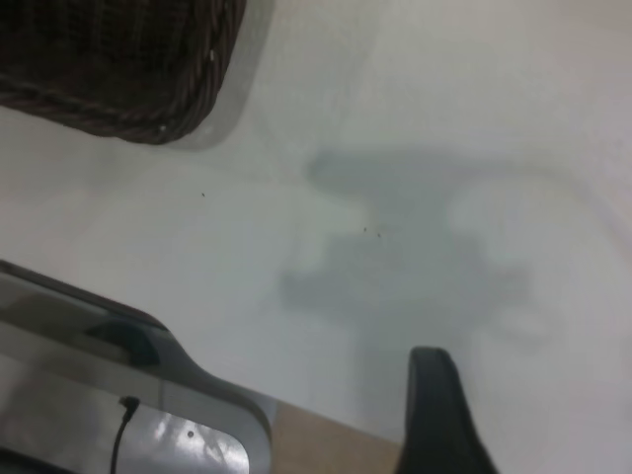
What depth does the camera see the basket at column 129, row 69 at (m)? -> 0.36m or so.
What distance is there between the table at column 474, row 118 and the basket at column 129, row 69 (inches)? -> That's roughly 8in.
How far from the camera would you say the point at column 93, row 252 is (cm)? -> 39cm or so.
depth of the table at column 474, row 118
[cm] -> The camera is 38cm from the table at column 474, row 118.
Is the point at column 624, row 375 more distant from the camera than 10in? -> yes
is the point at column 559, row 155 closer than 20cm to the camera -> no
